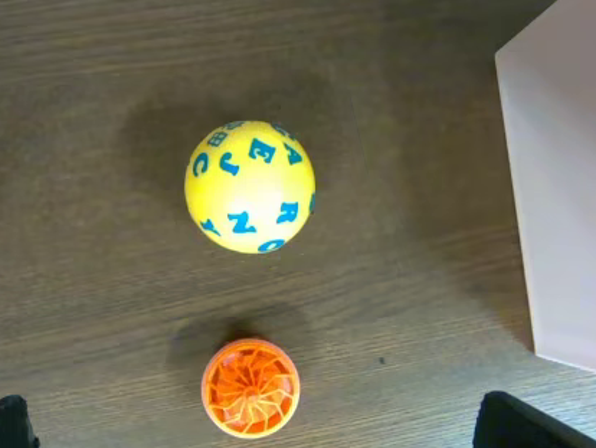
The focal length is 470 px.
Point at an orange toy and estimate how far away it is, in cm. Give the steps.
Location: (249, 388)
Edges: (250, 339), (250, 437)
Apparent size = 437 − 339 = 98 px
Real size ≈ 5.1 cm
Distance from the camera = focal length × real size / apparent size = 470 × 5.1 / 98 = 24.5 cm
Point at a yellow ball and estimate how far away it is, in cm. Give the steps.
Location: (249, 180)
Edges: (249, 121), (249, 252)
Apparent size = 252 − 121 = 131 px
Real size ≈ 6.2 cm
Distance from the camera = focal length × real size / apparent size = 470 × 6.2 / 131 = 22.2 cm
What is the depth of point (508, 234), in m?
0.28
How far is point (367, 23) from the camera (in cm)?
28.2
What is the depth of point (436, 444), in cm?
27.2
